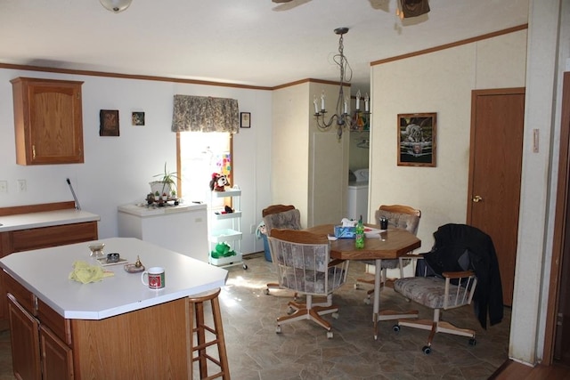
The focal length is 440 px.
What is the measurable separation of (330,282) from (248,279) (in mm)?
1752

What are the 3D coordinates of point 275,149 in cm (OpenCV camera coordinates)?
(-13, -59, 638)

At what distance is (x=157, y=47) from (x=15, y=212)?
2.22 m

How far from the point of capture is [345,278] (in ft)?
12.1

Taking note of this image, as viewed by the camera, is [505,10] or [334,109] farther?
[334,109]

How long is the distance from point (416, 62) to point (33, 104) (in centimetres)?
370

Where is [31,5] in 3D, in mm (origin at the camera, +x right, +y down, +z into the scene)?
(-1542, -1122, 2707)

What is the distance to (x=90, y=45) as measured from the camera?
372 centimetres

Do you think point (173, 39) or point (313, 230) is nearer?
point (173, 39)

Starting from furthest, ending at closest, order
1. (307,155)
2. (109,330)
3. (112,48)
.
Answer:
(307,155), (112,48), (109,330)

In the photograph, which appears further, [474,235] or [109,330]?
[474,235]

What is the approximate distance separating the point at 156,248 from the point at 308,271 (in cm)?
130

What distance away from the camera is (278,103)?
627cm

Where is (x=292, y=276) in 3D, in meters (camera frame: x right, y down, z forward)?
(0.06, 0.71, 3.64)

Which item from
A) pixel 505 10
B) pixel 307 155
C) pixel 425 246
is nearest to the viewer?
pixel 505 10

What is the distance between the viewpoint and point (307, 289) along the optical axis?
3.56 metres

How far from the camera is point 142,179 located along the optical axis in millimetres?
5301

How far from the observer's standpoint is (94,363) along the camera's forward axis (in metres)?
2.03

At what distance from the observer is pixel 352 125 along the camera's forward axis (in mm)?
3852

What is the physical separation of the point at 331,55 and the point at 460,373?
9.68 feet

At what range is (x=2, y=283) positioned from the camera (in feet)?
12.1

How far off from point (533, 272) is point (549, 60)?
1310mm

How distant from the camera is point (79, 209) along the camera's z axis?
4.75m
